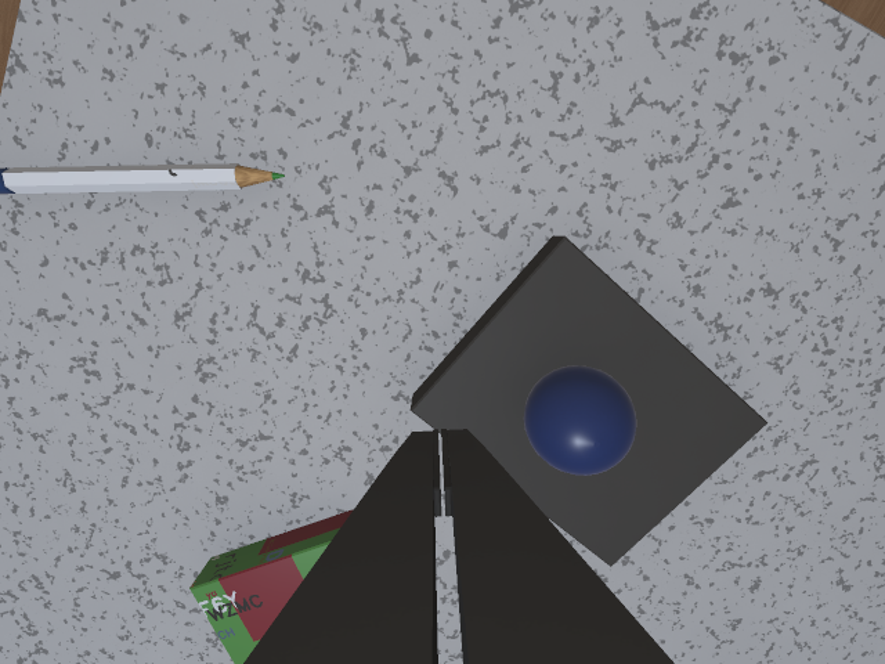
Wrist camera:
- Compute the distance between the fingertips and the box @ (617, 342). Tell me briefly.
- approx 87 millimeters
- How far are the tips of the gripper jaws from the box @ (259, 583)? Tell me briefly.
- I'd put it at 133 millimeters.
- Compute the x-y correction (end-effector frame, no approach) needed to point the gripper at pixel (72, 648). Use a full sentence.
- The move is 196 millimeters to the left and 155 millimeters down.
- Give me the fingertip distance to the pencil. Tell me briefly.
- Approximately 158 millimeters.
- What advance is still needed to bring the fingertips level with pixel (49, 439)? Tell me briefly.
- Around 70 millimeters to go.
- sideways offset the ball vs gripper
Tell me briefly.
- My estimate is 46 millimeters to the right.
- How should the jaws travel relative to themselves to get to pixel (692, 376)? Use a full sentence.
- That's 105 millimeters to the right, 5 millimeters up and 43 millimeters forward.
